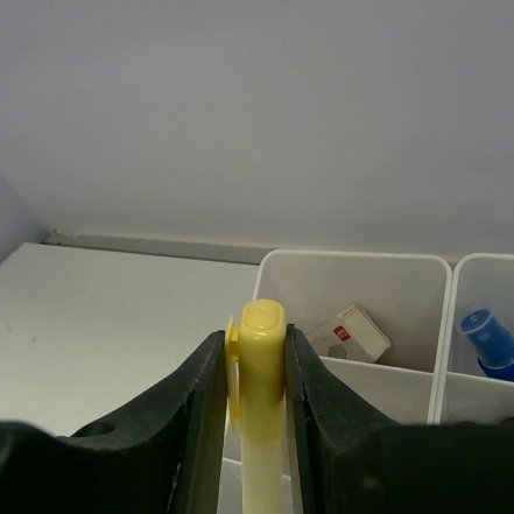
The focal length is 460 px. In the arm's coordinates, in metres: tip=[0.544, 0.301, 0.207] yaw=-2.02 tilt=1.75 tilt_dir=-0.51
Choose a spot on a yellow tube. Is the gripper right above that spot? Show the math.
Yellow tube: pixel (263, 315)
Where the gripper would land: (256, 342)
Gap right in the picture ≈ 0.008 m
Gap up in the picture ≈ -0.005 m (as if seen from straight overhead; perspective puts the point's pixel above the landing spot)
Picture right, in the arm's axes = (cos(yaw), sin(yaw)) = (cos(-2.02), sin(-2.02)) = (-0.434, -0.901)
Picture up, in the arm's axes = (-sin(yaw), cos(yaw)) = (0.901, -0.434)
Move = gap right * picture right + gap up * picture up = 0.008 * (-0.434, -0.901) + (-0.005) * (0.901, -0.434) = (-0.008, -0.005) m
New position = tip + move = (0.544, 0.301) + (-0.008, -0.005) = (0.536, 0.296) m
Distance to move = sqrt((-0.008)^2 + (-0.005)^2) = 0.009 m
Lined up (within 0.02 m)? 0.009 < 0.02, so yes
